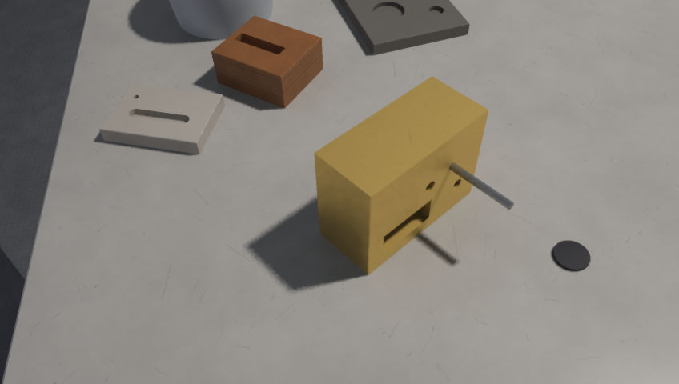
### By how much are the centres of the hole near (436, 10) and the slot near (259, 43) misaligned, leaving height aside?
17 cm.

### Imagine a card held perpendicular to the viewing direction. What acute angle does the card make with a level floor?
41 deg.

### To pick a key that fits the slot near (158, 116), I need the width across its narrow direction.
1 cm.

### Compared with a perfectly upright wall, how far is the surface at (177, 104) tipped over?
90 deg.

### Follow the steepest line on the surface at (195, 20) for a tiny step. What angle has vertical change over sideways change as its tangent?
83 deg.

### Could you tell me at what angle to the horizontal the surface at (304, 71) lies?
90 deg.

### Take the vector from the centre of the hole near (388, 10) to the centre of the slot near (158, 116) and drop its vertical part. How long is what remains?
23 cm.

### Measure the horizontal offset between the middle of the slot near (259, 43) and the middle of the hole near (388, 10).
13 cm.

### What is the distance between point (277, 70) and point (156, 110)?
10 cm.

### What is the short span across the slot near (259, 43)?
1 cm.

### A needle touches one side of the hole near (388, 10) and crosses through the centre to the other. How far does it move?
3 cm.

